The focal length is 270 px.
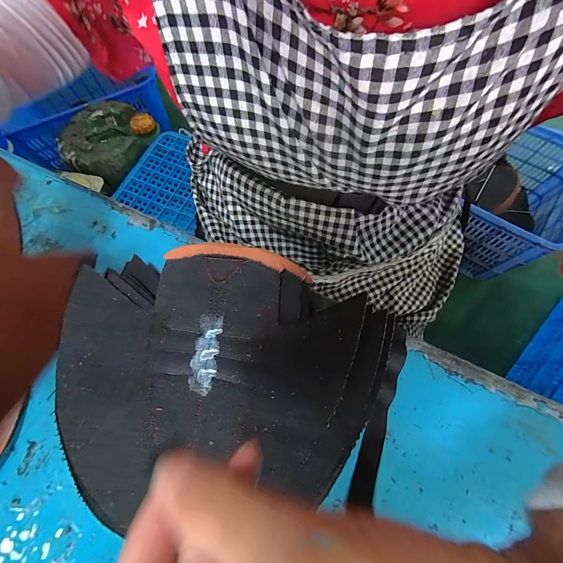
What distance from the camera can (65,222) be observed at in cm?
26.9

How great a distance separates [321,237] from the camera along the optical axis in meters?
0.275

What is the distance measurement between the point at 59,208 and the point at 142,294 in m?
0.158

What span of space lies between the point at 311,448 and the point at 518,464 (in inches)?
5.88

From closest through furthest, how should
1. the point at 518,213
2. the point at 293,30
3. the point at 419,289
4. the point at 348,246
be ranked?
1. the point at 293,30
2. the point at 348,246
3. the point at 419,289
4. the point at 518,213

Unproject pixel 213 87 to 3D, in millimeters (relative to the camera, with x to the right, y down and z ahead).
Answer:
(-41, -119, 165)

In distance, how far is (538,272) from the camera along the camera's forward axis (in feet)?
3.333

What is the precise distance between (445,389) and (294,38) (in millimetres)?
244

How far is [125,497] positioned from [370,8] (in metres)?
0.288

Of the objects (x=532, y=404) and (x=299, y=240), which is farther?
(x=299, y=240)

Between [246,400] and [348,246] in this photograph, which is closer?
[246,400]

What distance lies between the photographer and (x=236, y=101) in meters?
0.168

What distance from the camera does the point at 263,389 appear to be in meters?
0.175

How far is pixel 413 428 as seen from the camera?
0.647ft

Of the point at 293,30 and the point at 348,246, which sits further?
the point at 348,246

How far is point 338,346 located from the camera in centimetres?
17.9

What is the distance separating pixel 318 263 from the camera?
1.103 feet

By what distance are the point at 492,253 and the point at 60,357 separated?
1.053m

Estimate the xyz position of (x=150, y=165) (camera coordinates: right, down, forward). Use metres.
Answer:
(-0.394, -0.348, 0.809)

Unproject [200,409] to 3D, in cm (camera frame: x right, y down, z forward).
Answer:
(-5.2, 8.2, 17.2)

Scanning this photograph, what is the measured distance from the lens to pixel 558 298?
942 mm

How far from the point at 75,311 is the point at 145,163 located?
77.6 cm

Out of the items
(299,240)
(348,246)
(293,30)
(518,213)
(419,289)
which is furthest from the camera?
(518,213)
